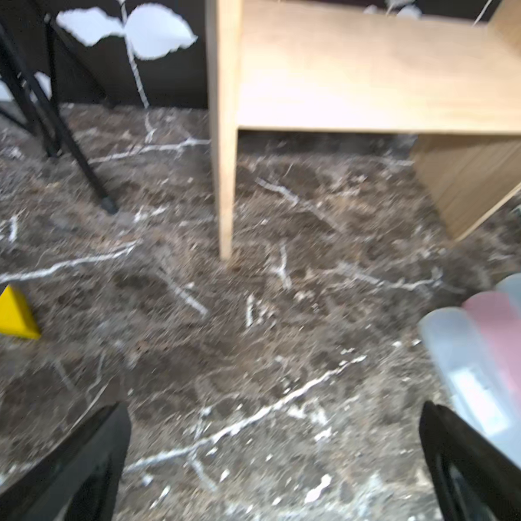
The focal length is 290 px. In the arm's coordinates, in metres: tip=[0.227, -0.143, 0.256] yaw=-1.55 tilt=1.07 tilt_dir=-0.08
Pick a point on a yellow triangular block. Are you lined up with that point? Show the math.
Yellow triangular block: at (9, 319)
Where the gripper would land if lowered straight down: (235, 449)
Error right in the image ≈ -0.236 m
Error up in the image ≈ 0.102 m
Image right, in the arm's axes = (cos(yaw), sin(yaw)) = (cos(-1.55), sin(-1.55)) = (0.021, -1.000)
Image up, in the arm's axes = (-sin(yaw), cos(yaw)) = (1.000, 0.021)
Move = error right × image right + error up × image up = -0.236 × (0.021, -1.000) + 0.102 × (1.000, 0.021) = (0.097, 0.238) m
Target = tip + move = (0.227, -0.143) + (0.097, 0.238) = (0.324, 0.095) m
Distance to move = √(0.097² + 0.238²) = 0.257 m
Lined up (within 0.02 m)? 0.257 ≥ 0.02, so no
